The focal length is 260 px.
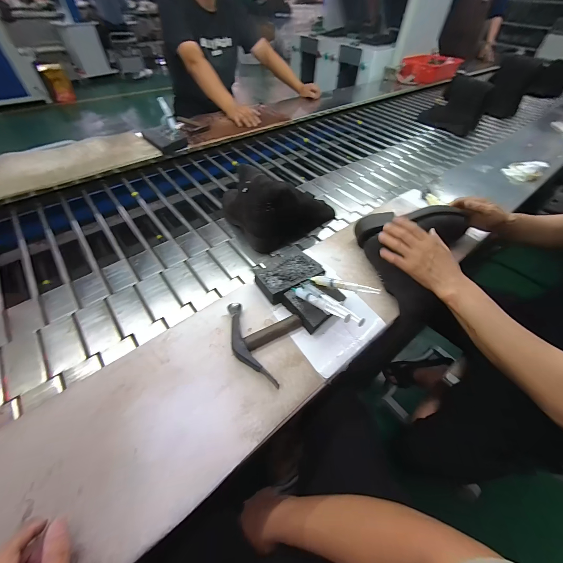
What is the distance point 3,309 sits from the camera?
0.550m

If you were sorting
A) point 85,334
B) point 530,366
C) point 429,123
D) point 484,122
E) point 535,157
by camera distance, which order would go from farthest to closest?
point 484,122 → point 429,123 → point 535,157 → point 85,334 → point 530,366

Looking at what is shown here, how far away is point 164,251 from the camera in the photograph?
0.679 meters

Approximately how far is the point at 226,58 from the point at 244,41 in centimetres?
15.9

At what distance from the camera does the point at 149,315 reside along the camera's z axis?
55.6 cm

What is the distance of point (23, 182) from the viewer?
2.680 feet

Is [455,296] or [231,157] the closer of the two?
[455,296]

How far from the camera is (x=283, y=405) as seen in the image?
40.3 cm

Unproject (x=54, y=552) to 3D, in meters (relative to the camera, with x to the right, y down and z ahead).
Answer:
(-0.230, 0.275, 0.263)

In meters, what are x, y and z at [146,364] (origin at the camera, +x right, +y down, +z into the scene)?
(-0.226, 0.139, 0.435)

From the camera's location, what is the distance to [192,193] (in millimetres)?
1085

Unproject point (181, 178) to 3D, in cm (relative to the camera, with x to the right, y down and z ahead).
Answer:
(-37.3, -38.1, 96.3)

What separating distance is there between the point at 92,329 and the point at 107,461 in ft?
0.900

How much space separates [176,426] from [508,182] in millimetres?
1265

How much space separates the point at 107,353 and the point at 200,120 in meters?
1.040

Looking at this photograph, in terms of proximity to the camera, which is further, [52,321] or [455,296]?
[52,321]

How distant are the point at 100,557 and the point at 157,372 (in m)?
0.209

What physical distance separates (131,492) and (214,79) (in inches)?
59.25

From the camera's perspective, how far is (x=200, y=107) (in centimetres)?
141.2

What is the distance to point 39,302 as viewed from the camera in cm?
56.7

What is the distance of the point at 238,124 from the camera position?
1115 mm

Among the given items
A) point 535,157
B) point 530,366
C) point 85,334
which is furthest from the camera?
point 535,157

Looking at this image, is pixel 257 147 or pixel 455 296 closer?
pixel 455 296
